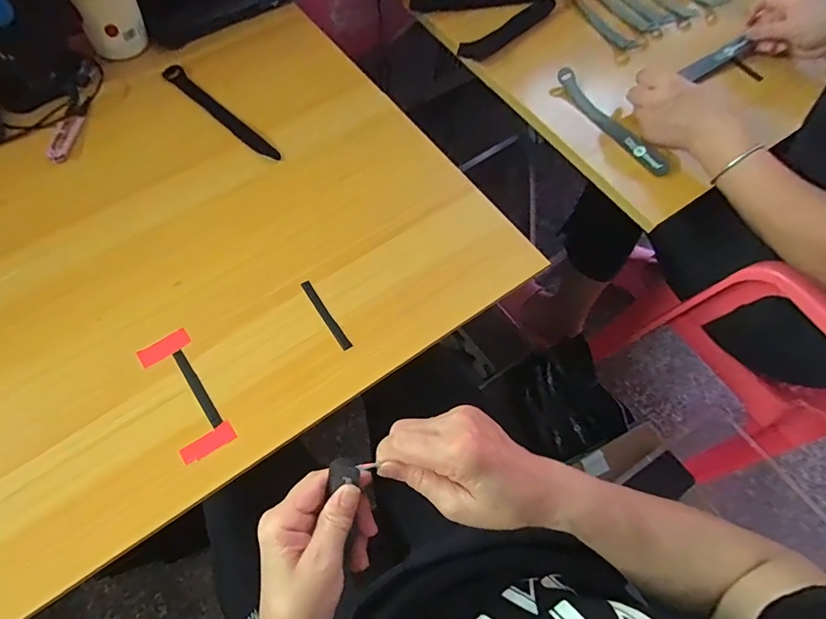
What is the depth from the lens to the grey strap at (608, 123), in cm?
58.8
